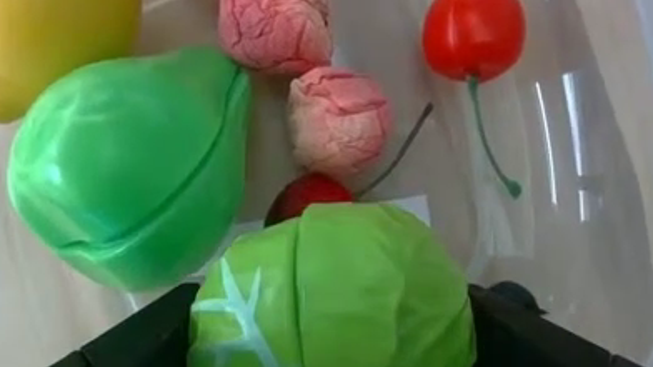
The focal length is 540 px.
**Question:** Report the depth value at the point at (252, 135).
**Answer:** approx. 14 centimeters

**Question:** Is the point at (513, 237) nearer the camera than the point at (99, 109), or is it the reverse?
**Answer:** the point at (99, 109)

**Question:** For this image, determine the depth of the point at (633, 252).
**Answer:** approx. 14 centimeters

**Question:** How far is the point at (633, 252) from the point at (513, 237)?
**Answer:** approx. 3 centimeters

